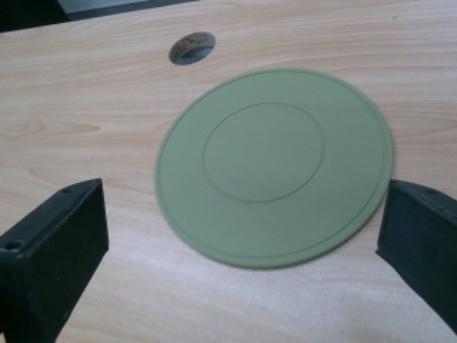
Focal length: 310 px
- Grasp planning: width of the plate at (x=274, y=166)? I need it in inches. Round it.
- 6 inches
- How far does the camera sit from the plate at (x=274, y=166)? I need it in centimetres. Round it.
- 20 centimetres
